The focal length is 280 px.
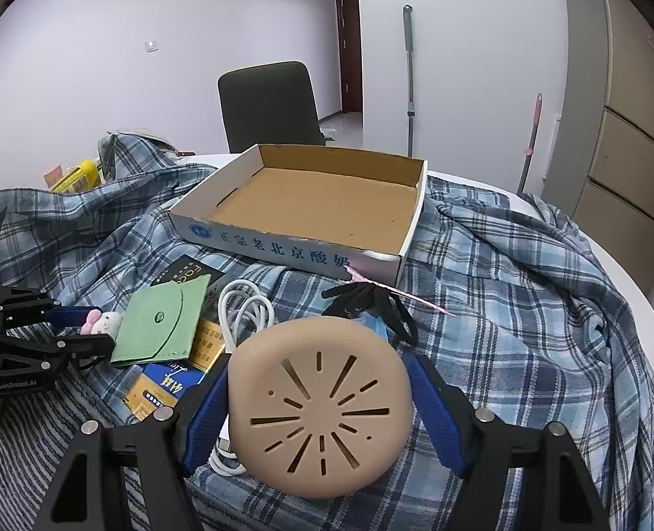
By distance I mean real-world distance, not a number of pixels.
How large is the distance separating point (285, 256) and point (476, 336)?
16.4 centimetres

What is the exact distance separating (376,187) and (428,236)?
0.346 ft

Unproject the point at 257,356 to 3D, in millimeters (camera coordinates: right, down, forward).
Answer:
(-26, 34, 98)

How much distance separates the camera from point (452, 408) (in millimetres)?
75

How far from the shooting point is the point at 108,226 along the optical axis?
30.2 centimetres

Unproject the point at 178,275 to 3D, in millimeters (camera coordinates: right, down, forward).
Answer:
(-128, 7, 216)

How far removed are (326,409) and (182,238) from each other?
0.274 metres

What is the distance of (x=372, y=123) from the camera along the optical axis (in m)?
1.272

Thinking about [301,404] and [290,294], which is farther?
[290,294]

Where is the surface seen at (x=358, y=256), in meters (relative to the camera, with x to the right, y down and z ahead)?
(0.022, -0.006, 0.200)

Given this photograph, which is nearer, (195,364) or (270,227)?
(195,364)

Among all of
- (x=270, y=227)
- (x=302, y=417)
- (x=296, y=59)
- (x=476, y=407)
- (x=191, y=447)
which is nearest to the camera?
(x=191, y=447)

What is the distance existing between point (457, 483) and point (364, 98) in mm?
1455

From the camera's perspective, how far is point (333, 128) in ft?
10.480

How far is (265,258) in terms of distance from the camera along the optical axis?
24.5 cm

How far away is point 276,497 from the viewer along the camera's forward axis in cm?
11.0

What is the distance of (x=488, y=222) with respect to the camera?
0.263 meters

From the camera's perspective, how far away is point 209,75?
5.395 ft

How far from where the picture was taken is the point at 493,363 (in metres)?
0.163

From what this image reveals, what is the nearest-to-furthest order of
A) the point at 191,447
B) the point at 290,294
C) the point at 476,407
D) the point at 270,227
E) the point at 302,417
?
the point at 191,447 → the point at 302,417 → the point at 476,407 → the point at 290,294 → the point at 270,227

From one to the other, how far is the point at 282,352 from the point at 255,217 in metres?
0.236
